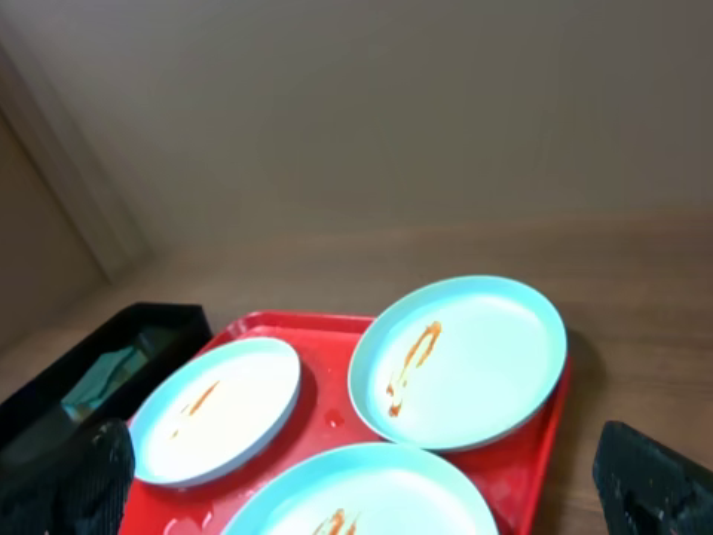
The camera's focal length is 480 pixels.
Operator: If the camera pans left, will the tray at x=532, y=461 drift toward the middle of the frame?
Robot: No
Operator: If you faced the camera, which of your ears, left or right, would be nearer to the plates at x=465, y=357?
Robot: Left
